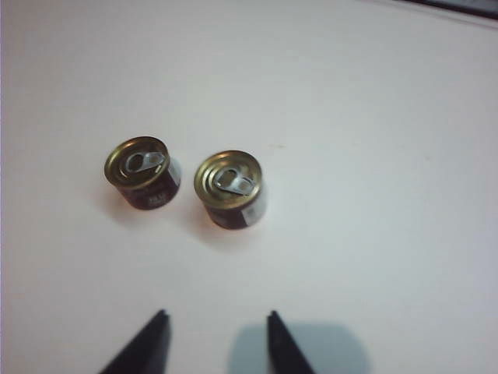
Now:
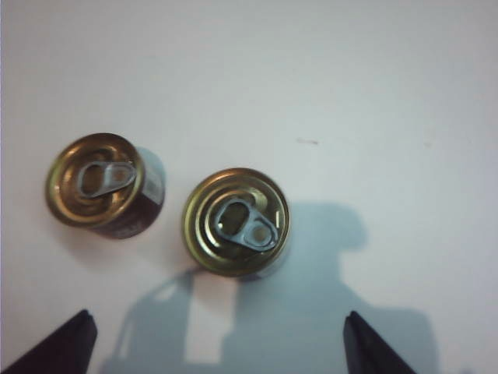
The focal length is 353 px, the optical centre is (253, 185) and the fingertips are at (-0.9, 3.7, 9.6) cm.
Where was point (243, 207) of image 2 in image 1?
[234, 172]
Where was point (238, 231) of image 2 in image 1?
[230, 185]
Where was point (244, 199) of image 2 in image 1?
[235, 168]
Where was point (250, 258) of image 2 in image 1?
[236, 199]
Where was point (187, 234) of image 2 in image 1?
[197, 187]
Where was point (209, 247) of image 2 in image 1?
[211, 193]
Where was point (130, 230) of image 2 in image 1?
[157, 199]
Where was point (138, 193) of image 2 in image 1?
[165, 170]
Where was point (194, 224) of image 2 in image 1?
[202, 180]
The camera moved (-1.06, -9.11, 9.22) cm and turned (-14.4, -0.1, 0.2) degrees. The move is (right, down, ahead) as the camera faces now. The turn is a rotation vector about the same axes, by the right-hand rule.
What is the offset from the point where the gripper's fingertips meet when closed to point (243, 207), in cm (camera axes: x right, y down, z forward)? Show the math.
Match in image 1: (234, 172)
Lens distortion: small
Without the rotation = (234, 172) rotated by (14.4, 0.1, -0.2) degrees = (234, 80)
Shift in y = 80 − 207 = -127 px
Pixels from centre = 80 − 185 = -105 px
Depth = (focal length × move down − pixels from centre × move ahead) / shift = (353 × (-9.11) − (-105) × 9.22) / (-127) = (-3215.83 − (-968.1)) / (-127) = -2247.73 / (-127) = 17.7 cm
Right of the camera = (x − centre x) × depth / focal length = (243 − 253) × 17.7 / 353 = -0.5 cm
Down from the camera = (y − centre y) × depth / focal length = (207 − 185) × 17.7 / 353 = 1.1 cm
From the fingertips = (right, down, depth) − fingertips = (-0.5, 1.1, 17.7) − (-0.9, 3.7, 9.6) = (0.4, -2.6, 8.1) cm
If I closed now, would that point be between the fingertips? no
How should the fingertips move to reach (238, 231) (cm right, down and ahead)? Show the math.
Match in image 1: (230, 185)
Lens distortion: small
Without the rotation = (230, 185) rotated by (14.4, 0.1, -0.2) degrees = (230, 94)
Shift in y = 94 − 231 = -137 px
Pixels from centre = 94 − 185 = -91 px
Depth = (focal length × move down − pixels from centre × move ahead) / shift = (353 × (-9.11) − (-91) × 9.22) / (-137) = (-3215.83 − (-839.02)) / (-137) = -2376.81 / (-137) = 17.3 cm
Right of the camera = (x − centre x) × depth / focal length = (238 − 253) × 17.3 / 353 = -0.7 cm
Down from the camera = (y − centre y) × depth / focal length = (231 − 185) × 17.3 / 353 = 2.3 cm
From the fingertips = (right, down, depth) − fingertips = (-0.7, 2.3, 17.3) − (-0.9, 3.7, 9.6) = (0.2, -1.4, 7.7) cm
If I closed now, would that point be between the fingertips? no
